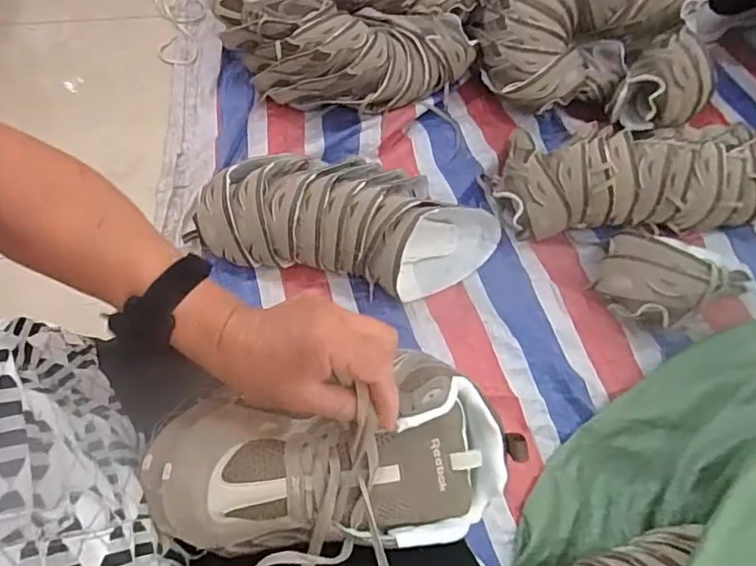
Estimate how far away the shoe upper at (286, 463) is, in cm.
37.8
